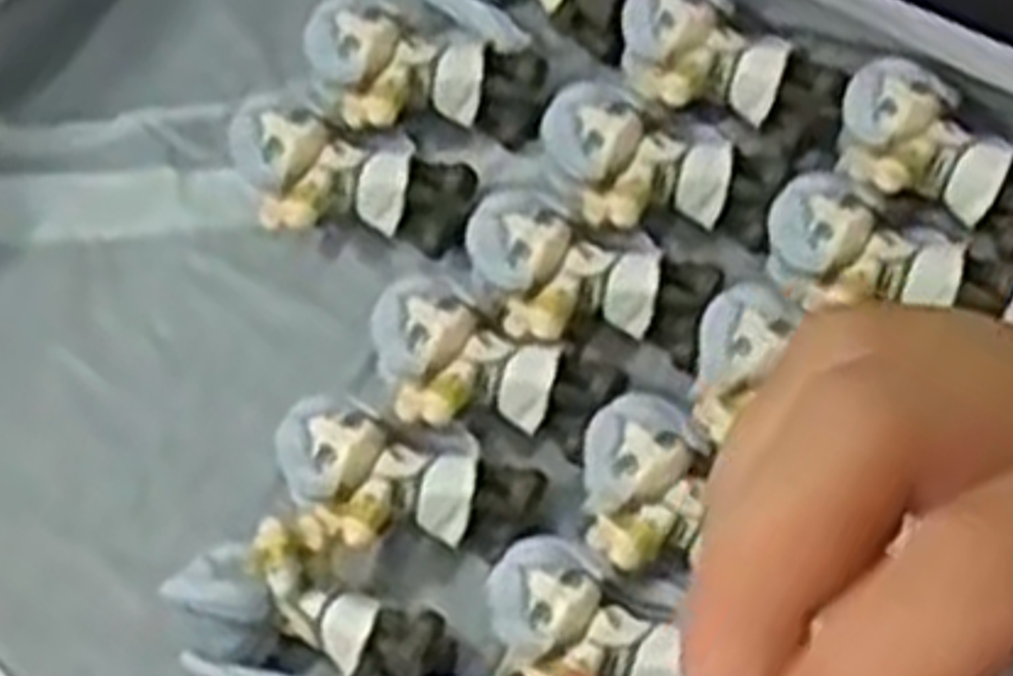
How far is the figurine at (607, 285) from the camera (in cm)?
44.2
